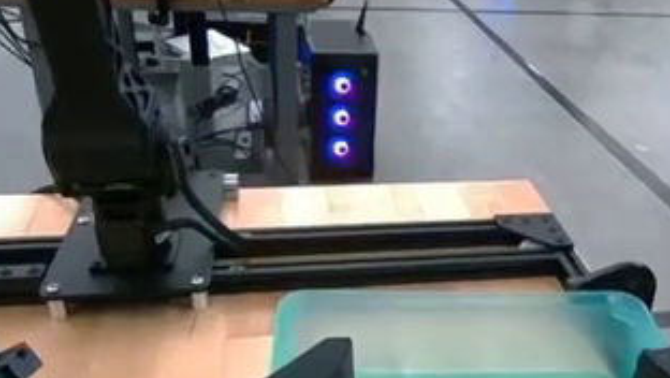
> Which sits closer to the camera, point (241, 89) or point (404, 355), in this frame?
Point (404, 355)
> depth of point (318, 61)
Approx. 2.42 m
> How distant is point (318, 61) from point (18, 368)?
Approx. 2.23 m
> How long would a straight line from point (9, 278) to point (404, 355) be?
Approx. 0.31 m
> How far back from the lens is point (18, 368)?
Approx. 0.24 m
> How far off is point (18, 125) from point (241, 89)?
Approx. 0.92 m
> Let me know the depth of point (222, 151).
Approx. 2.56 m
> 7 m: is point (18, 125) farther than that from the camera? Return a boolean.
False
